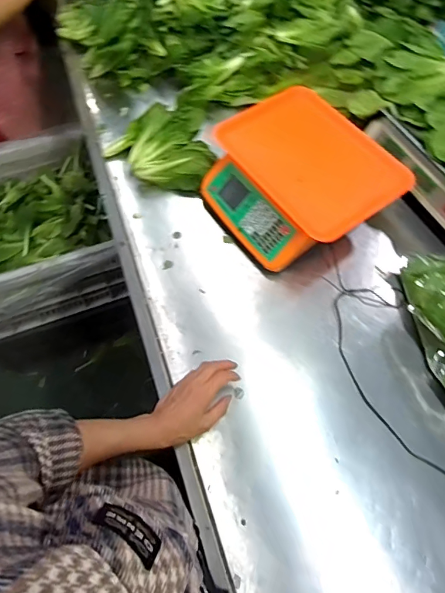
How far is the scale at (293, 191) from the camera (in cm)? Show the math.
Edge pixels: (221, 223), (358, 128)
Real size ≈ 31.7 cm
Apparent size = √((358 − 221)² + (223 − 128)²) = 167 px
Focal length ≈ 410 px
Distance = focal length × real size ÷ apparent size = 410 × 31.7 ÷ 167 = 77.8 cm
